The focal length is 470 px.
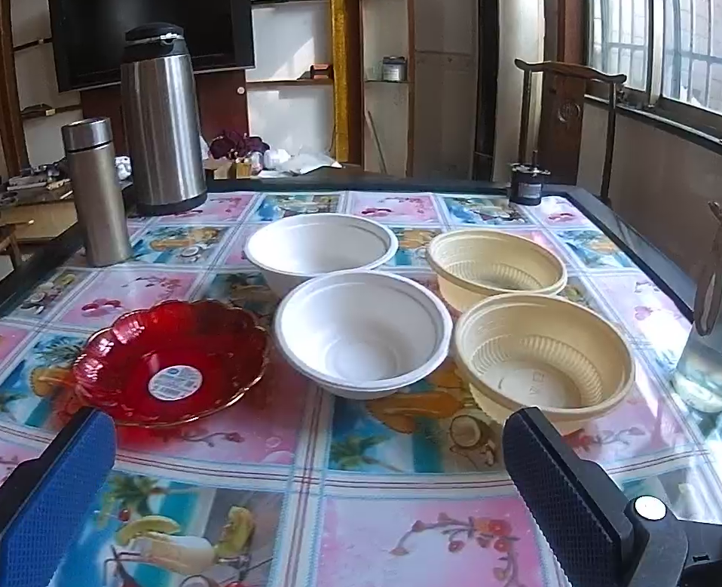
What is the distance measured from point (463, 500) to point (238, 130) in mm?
2590

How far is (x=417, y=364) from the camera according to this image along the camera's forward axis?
1.145 feet

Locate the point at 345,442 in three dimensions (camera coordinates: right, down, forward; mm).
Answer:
(-9, 102, 306)

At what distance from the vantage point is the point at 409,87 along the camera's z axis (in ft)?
7.394

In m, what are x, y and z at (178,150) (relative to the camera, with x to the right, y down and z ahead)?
(-0.287, -0.228, 0.675)

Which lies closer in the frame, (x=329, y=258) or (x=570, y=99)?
(x=329, y=258)

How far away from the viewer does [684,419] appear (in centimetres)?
31.0

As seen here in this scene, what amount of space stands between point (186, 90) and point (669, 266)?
768 mm

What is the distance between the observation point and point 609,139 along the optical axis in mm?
1580

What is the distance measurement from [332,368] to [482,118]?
2089mm

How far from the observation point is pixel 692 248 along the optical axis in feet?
4.133

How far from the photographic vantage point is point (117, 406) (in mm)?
310

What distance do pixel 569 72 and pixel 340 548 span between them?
183.3 cm

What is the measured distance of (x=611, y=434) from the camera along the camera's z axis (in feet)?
0.996

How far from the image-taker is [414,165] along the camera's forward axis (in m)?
2.524

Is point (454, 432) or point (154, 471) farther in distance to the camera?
point (454, 432)

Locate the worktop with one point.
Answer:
[432,585]

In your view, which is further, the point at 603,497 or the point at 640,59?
the point at 640,59
